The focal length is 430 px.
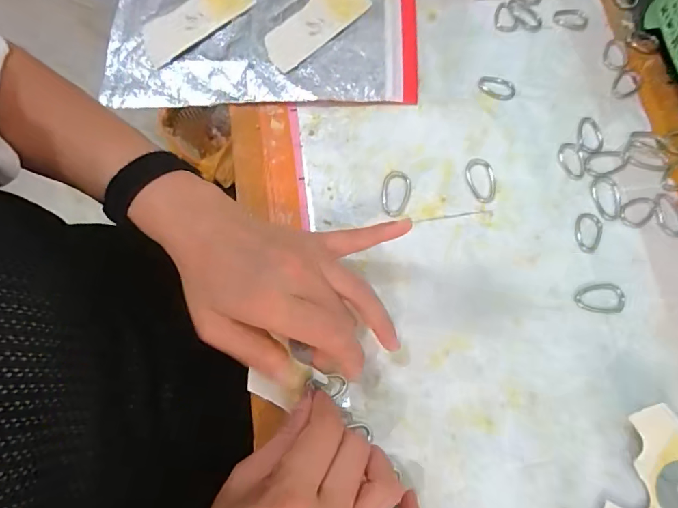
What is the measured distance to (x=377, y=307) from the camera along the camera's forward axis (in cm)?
24.9

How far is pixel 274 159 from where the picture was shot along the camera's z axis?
1.055 feet

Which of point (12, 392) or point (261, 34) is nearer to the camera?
point (12, 392)

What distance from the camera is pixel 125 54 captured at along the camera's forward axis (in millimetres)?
352

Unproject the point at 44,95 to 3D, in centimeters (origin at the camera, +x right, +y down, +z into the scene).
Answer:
(-20.3, -10.9, 29.3)

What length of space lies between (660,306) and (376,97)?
0.252 m

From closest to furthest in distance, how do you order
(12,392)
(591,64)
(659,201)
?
(12,392)
(659,201)
(591,64)

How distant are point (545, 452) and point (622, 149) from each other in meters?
0.232

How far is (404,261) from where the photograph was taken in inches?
11.82

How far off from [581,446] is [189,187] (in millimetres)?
298

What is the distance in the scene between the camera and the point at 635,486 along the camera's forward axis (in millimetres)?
260

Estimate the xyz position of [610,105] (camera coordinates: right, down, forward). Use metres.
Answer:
(0.216, -0.118, 0.339)

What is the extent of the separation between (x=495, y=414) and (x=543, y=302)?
3.24 inches

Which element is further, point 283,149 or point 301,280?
point 283,149

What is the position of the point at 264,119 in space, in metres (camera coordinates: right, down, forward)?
(-0.058, -0.104, 0.331)

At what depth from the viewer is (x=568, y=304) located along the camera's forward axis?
292 millimetres

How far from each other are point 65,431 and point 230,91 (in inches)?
10.28

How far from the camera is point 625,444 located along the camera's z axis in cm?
26.5

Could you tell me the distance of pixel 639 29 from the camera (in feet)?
1.179

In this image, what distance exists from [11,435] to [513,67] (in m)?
0.414

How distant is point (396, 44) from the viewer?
1.119 feet

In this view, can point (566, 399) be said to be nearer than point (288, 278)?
No

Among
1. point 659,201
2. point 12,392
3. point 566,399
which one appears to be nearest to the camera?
point 12,392
